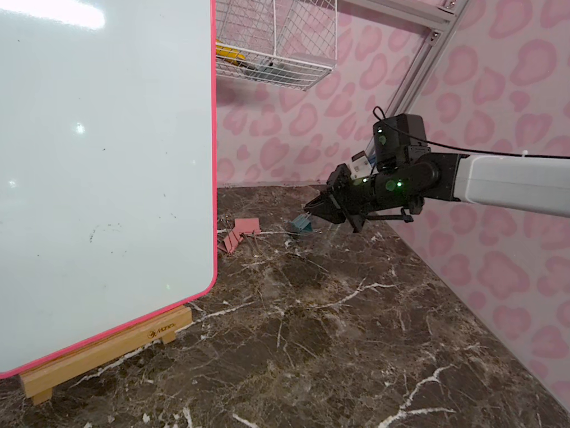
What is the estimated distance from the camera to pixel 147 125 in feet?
1.209

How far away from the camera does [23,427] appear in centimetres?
32.4

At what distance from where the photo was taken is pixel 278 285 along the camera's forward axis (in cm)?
61.4

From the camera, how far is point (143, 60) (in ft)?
1.158

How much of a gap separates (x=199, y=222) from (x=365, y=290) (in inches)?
14.34

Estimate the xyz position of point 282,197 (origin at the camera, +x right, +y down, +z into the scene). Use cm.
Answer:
(-1.4, -3.1, 81.9)

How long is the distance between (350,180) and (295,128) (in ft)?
0.807

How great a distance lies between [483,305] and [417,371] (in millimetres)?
323

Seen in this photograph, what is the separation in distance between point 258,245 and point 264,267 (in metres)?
0.049

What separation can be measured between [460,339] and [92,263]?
1.998 ft

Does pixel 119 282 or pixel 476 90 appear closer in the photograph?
pixel 119 282

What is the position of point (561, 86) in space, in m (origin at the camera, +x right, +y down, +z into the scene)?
(0.443, -0.193, 0.722)

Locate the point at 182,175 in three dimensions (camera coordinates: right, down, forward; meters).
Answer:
(-0.117, -0.040, 0.412)

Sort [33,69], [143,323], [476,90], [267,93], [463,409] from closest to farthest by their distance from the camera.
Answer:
1. [33,69]
2. [143,323]
3. [463,409]
4. [267,93]
5. [476,90]

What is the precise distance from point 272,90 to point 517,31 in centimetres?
43.4

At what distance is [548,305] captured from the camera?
758 millimetres

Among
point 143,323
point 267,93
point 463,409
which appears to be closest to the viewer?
point 143,323

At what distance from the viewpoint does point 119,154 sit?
13.81 inches

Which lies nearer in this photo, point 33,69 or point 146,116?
point 33,69

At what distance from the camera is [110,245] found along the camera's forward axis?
0.362 m

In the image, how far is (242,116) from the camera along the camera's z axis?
75.0 cm

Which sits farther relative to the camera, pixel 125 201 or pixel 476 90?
pixel 476 90

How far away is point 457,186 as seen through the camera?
1.681ft
